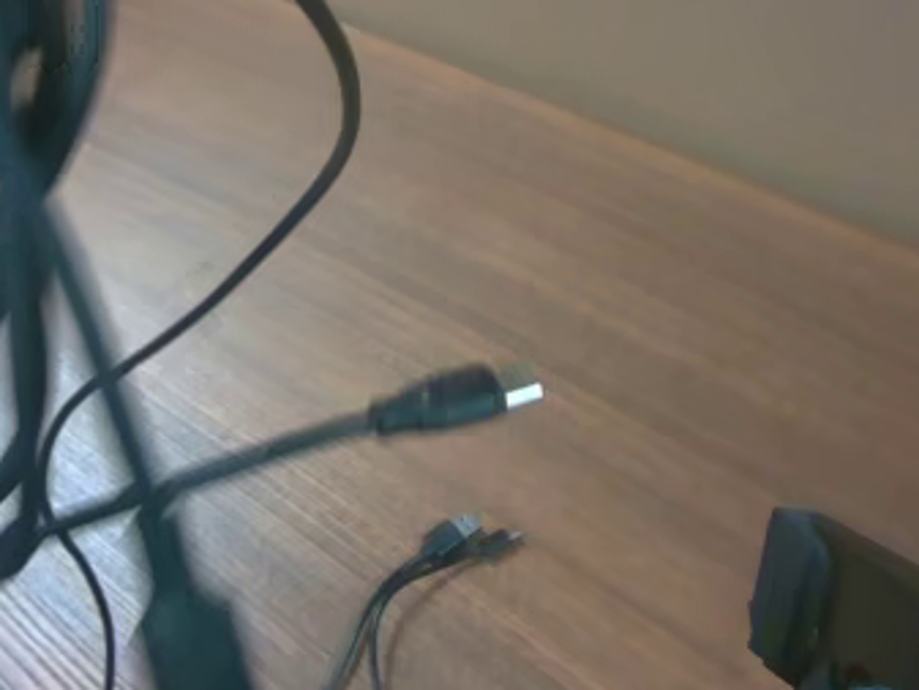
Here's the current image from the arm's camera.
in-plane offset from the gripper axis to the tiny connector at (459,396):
right by 6.1 centimetres, down by 23.7 centimetres
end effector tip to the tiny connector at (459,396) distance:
43.7 centimetres
